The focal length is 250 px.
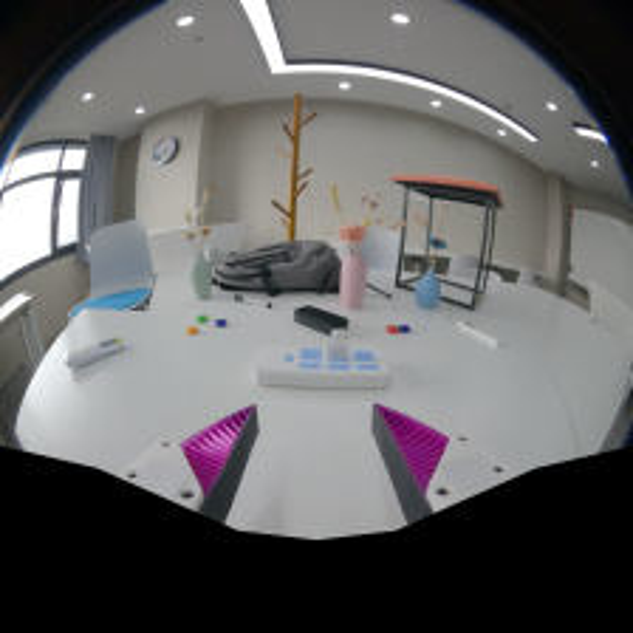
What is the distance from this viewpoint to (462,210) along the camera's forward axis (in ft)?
8.423

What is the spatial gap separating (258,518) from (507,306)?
3.766 feet

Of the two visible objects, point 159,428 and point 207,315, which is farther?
point 207,315

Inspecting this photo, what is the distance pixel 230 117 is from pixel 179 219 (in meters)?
1.486

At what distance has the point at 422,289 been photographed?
745mm

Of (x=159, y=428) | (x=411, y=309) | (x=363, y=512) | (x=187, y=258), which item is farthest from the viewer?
(x=187, y=258)

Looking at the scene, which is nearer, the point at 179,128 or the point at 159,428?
the point at 159,428

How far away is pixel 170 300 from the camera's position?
73.3cm

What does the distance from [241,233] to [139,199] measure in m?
1.977

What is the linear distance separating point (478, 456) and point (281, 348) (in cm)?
37.2

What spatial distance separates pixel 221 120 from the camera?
219.2 cm

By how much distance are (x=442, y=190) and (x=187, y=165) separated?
264.6cm

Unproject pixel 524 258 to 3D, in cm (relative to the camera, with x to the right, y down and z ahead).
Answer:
(322.0, -88.6, 270.6)

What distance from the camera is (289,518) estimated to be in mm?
171

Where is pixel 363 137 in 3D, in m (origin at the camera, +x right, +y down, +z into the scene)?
(0.547, -2.112, 2.320)

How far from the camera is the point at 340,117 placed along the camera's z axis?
87.55 inches

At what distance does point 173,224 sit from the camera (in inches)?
93.75

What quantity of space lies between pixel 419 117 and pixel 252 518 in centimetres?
362.2

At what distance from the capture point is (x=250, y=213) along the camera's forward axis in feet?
8.916

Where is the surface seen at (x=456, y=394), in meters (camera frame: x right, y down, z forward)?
(0.233, 0.131, 0.350)

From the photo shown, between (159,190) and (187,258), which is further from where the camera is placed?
(159,190)

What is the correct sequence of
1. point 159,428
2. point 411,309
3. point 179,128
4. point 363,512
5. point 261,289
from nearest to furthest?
point 363,512 < point 159,428 < point 411,309 < point 261,289 < point 179,128

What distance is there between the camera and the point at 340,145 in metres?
2.376
